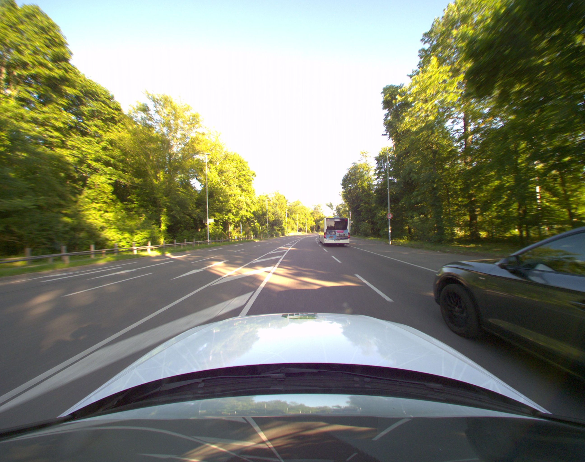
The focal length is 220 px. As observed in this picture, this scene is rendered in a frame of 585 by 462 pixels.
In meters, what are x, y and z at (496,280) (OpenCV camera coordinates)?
(2.36, 0.59, 2.58)

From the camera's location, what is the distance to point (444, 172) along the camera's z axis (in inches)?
773

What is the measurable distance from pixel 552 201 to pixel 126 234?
32.2m

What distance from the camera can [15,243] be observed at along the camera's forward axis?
1582cm

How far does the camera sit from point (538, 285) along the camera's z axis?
2.16m

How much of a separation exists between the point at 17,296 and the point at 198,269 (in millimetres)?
4940

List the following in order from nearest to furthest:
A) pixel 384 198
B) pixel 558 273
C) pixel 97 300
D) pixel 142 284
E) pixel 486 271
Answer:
pixel 558 273 → pixel 486 271 → pixel 97 300 → pixel 142 284 → pixel 384 198

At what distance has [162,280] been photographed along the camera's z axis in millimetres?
7351

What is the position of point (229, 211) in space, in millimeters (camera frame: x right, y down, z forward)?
(-11417, -2992, 37371)

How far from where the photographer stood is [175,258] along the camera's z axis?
14.9m

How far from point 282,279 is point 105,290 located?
5.05 meters

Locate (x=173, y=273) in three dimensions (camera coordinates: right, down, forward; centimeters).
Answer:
(-500, 176, 893)

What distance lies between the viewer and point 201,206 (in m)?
29.9

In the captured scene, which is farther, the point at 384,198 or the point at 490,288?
the point at 384,198

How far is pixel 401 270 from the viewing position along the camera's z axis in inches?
341

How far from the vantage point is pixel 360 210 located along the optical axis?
45.8 m

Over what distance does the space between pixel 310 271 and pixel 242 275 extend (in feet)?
8.52

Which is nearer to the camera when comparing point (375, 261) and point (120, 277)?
point (120, 277)

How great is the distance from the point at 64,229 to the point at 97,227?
190cm

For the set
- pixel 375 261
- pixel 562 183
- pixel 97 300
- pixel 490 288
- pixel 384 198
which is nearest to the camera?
pixel 490 288

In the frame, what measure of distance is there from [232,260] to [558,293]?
12196mm

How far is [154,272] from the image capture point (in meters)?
8.97

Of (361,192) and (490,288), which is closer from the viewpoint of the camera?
(490,288)
